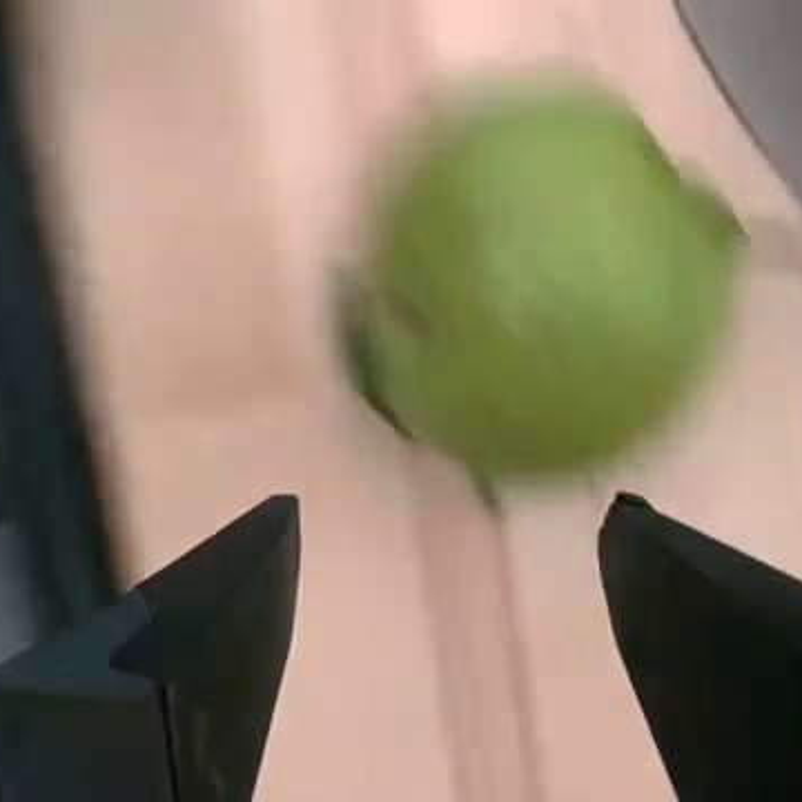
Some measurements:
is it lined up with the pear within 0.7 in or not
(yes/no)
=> No.
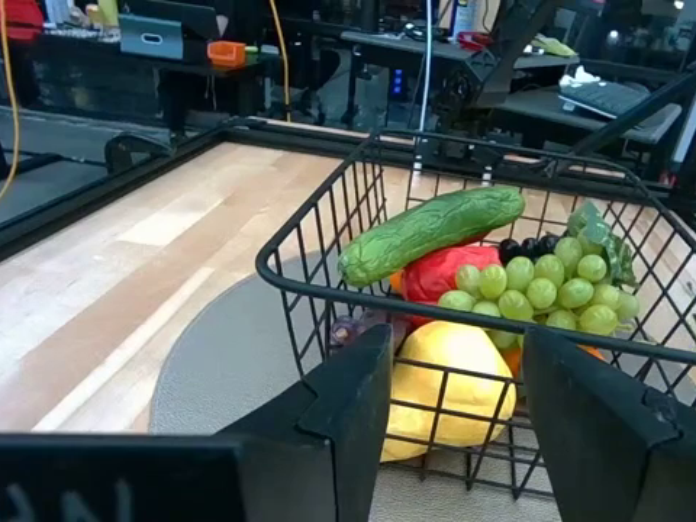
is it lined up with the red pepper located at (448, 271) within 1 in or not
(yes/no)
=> No.
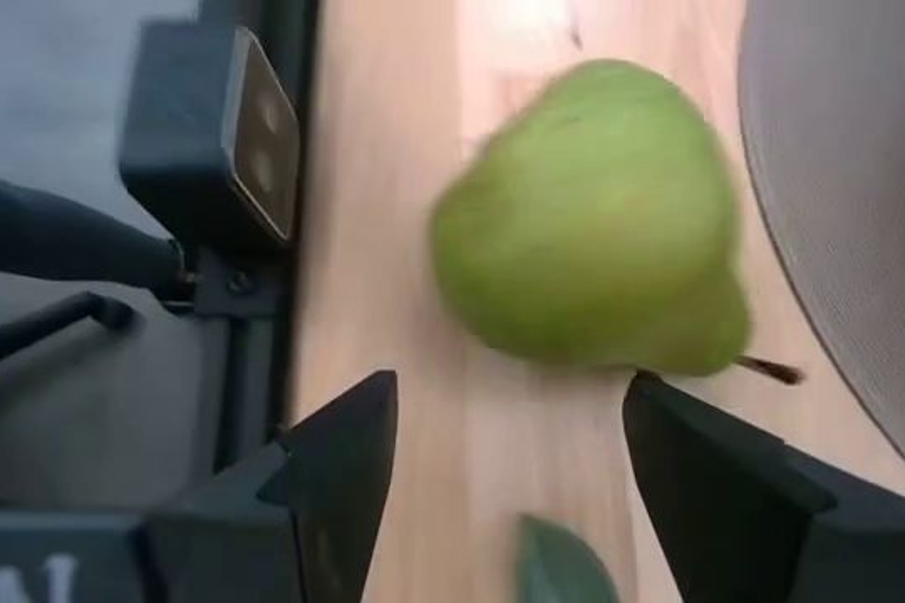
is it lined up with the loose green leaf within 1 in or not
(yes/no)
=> No.
